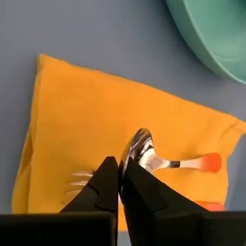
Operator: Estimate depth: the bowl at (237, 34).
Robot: About 259 mm.
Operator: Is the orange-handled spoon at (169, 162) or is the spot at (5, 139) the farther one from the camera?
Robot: The orange-handled spoon at (169, 162).
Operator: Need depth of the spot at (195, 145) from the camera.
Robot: About 227 mm.
